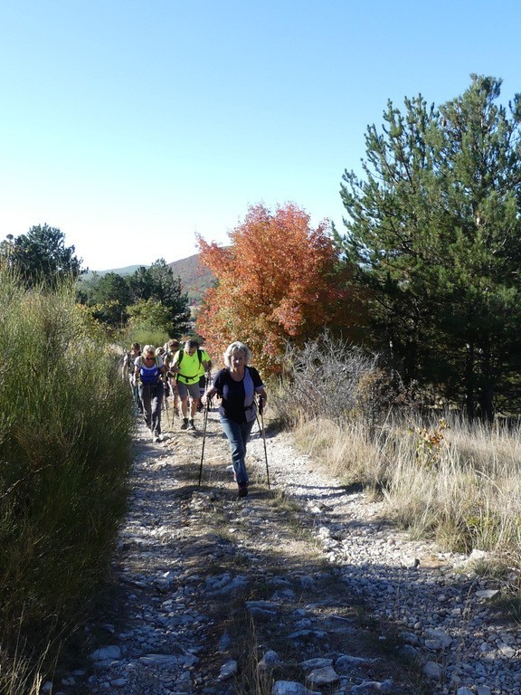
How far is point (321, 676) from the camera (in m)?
3.041
